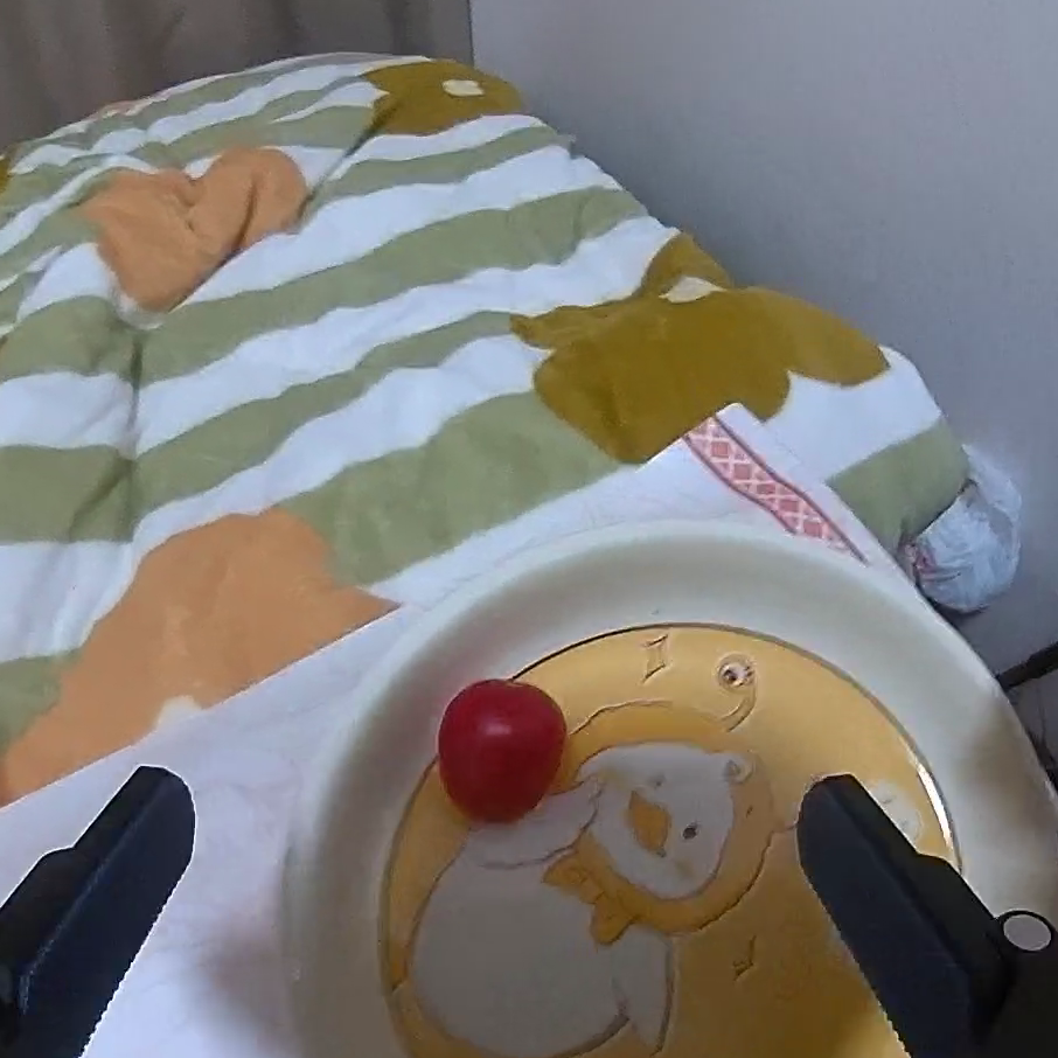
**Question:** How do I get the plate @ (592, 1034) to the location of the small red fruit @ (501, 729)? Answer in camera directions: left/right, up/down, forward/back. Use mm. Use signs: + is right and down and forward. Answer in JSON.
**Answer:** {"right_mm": -22, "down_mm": -76, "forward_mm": 12}

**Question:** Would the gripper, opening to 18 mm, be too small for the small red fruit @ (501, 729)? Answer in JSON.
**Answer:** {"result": true}

